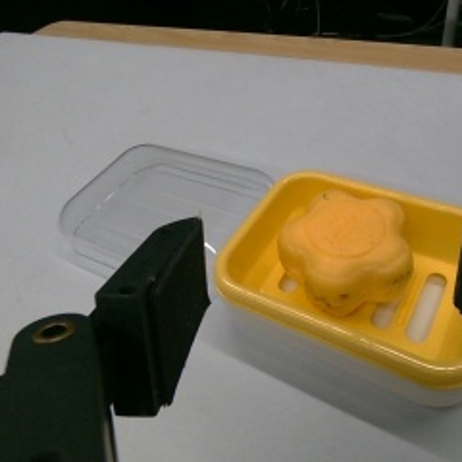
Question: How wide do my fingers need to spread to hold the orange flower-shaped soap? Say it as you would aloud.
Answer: Six centimetres.

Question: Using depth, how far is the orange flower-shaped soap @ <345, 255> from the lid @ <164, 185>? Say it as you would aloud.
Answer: Eighteen centimetres.

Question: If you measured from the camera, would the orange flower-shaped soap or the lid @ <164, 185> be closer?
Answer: The orange flower-shaped soap.

